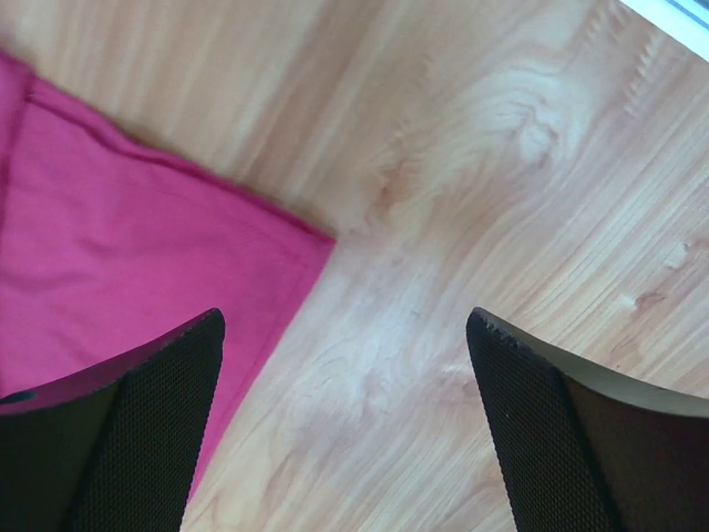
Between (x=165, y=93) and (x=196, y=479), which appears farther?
(x=196, y=479)

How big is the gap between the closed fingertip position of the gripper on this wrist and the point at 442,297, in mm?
63

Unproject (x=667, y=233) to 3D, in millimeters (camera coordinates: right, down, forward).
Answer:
(127, -12, 169)

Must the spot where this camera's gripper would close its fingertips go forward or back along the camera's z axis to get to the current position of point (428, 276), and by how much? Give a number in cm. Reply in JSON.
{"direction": "forward", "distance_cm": 4.3}

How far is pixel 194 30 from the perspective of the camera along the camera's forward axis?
17.3 cm

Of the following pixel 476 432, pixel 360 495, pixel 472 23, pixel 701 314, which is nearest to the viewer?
pixel 472 23

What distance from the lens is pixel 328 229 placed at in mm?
192

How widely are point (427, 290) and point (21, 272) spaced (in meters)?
0.215

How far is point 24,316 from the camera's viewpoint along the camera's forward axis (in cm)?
23.8

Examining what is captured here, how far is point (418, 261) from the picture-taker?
7.49 inches

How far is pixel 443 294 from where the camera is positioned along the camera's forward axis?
194 mm

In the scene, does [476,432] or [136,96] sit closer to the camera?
[136,96]

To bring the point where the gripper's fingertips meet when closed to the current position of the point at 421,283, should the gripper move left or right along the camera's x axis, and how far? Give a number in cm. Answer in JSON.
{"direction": "right", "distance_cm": 3.3}

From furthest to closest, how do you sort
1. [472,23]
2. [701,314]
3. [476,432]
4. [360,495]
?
[360,495], [476,432], [701,314], [472,23]

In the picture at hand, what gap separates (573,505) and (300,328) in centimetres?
14.7

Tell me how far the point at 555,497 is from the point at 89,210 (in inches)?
8.74

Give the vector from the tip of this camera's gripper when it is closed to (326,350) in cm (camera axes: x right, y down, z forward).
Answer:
(-1.1, 2.3, 6.5)

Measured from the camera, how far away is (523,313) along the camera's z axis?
0.190m

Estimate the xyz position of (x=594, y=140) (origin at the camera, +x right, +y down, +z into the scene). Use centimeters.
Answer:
(9.3, -4.7, 16.2)

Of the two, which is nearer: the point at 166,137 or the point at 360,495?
the point at 166,137

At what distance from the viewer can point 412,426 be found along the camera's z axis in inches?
8.69

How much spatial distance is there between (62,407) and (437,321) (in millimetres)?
156

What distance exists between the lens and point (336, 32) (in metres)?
0.165

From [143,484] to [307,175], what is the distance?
0.130 metres

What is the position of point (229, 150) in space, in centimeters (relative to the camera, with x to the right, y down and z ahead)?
(-5.2, -5.0, 18.8)

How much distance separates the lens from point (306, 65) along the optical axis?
17.0cm

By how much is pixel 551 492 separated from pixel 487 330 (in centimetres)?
5.0
